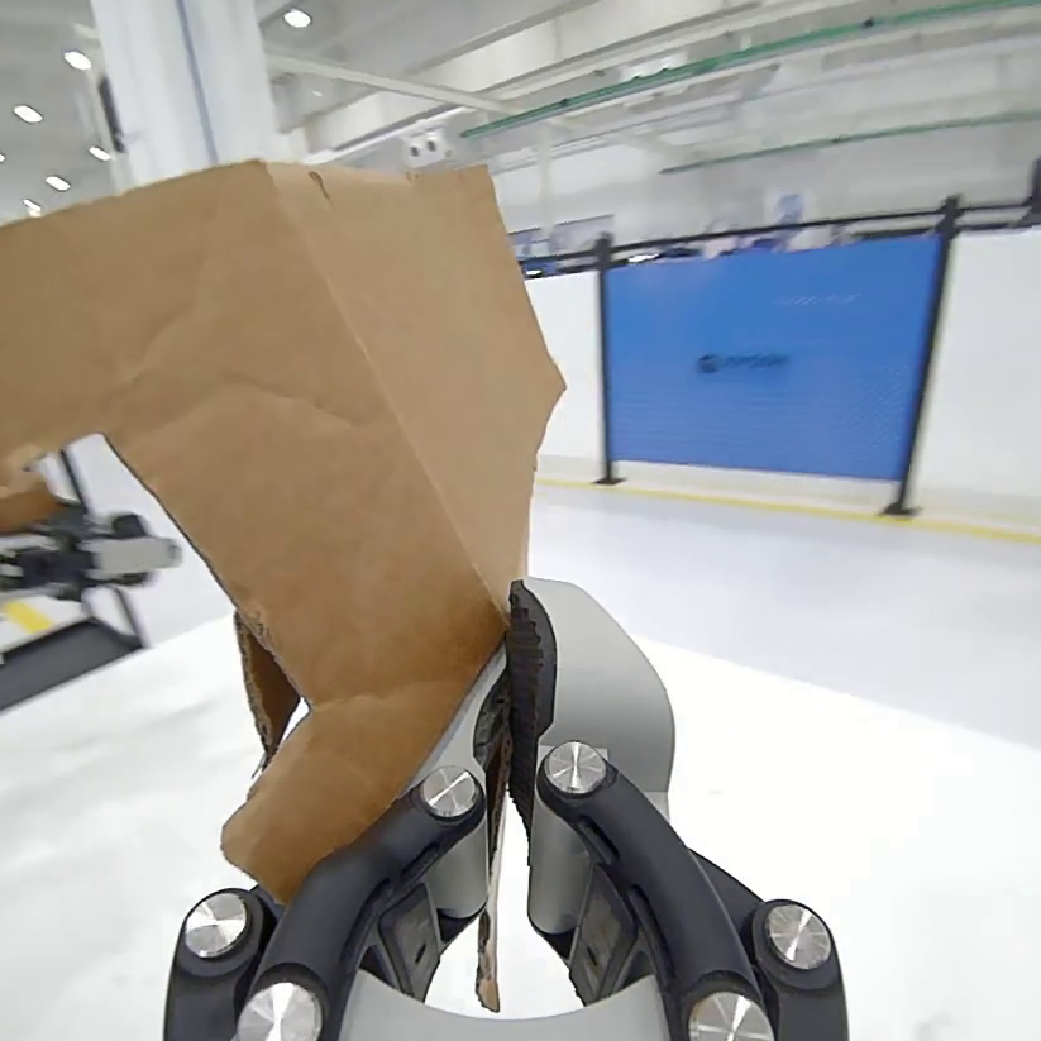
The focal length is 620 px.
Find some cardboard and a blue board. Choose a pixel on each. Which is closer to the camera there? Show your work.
Cardboard: pixel (316, 362), depth ≈ 9.0 cm
Blue board: pixel (749, 362), depth ≈ 261.5 cm
Compare the depths: 9.0 < 261.5
Answer: cardboard
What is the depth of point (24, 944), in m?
0.327
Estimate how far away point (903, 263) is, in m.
2.155
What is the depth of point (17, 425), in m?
0.073
